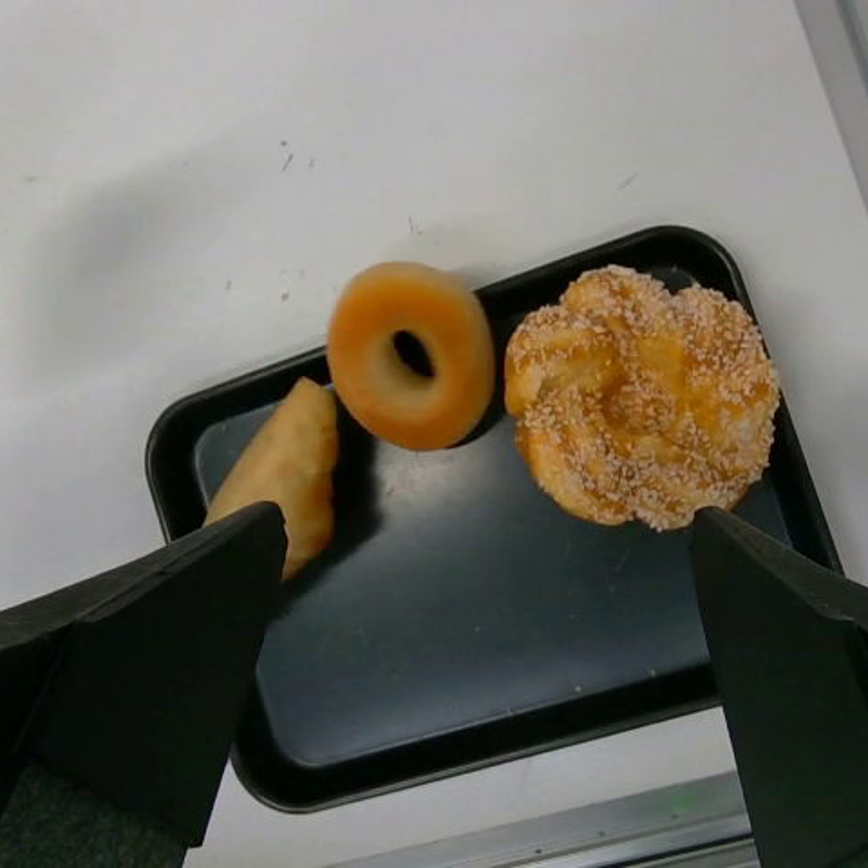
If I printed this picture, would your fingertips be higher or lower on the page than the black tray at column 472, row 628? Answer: The fingertips are higher in the picture.
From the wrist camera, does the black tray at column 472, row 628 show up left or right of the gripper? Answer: Looks like left.
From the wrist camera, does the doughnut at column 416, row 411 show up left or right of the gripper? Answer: Looks like left.
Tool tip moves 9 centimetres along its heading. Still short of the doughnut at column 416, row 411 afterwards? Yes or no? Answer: yes
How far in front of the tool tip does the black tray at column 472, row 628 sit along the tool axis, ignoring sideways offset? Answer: That'd be 8.7 centimetres.
